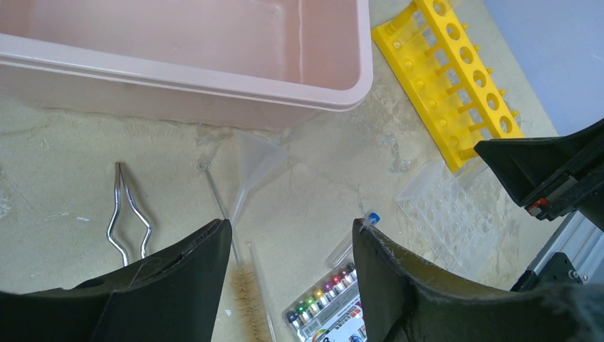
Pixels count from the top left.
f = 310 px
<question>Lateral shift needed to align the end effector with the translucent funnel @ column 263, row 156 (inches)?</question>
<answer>1.6 in to the left, approximately.</answer>
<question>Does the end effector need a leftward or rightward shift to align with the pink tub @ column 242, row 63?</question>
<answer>I'd say left.</answer>
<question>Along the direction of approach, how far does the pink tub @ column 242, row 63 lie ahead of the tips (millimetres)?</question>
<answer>Around 243 mm forward.</answer>
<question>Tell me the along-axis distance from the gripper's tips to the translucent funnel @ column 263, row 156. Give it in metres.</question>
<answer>Looks like 0.161 m.</answer>
